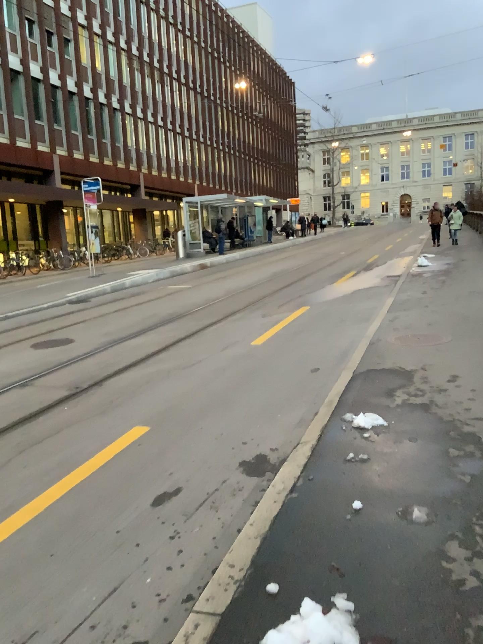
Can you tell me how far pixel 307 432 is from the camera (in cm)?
392

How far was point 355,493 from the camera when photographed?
295 centimetres

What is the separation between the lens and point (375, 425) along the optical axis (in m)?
3.86

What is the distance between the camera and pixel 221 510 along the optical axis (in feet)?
10.1

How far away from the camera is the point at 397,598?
2.12m

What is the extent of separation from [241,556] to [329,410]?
1925 mm

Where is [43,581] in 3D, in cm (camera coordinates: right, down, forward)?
(-95, 128, 259)

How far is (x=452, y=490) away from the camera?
112 inches

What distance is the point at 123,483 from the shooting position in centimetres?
353

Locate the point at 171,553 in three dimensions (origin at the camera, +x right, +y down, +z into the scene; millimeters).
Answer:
(-350, 1204, 2707)

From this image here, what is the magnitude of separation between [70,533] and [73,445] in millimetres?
1282

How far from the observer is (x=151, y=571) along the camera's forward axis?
259 cm

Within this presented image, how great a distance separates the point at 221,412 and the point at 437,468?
2.05 m

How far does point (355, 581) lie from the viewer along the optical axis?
2.24 m

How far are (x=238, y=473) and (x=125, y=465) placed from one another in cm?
84

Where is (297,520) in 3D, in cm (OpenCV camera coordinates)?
(29, 106, 275)
